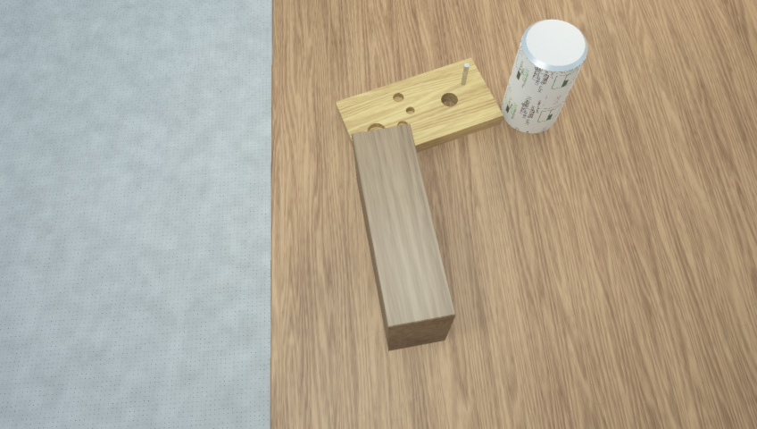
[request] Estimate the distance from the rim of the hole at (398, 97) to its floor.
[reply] 0.8 centimetres
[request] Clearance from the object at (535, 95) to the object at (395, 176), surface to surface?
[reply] 13.5 centimetres
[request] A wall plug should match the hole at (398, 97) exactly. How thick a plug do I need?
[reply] 1.3 centimetres
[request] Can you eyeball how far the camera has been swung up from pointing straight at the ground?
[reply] 24 degrees
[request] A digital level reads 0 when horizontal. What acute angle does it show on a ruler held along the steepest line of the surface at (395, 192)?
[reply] 0 degrees
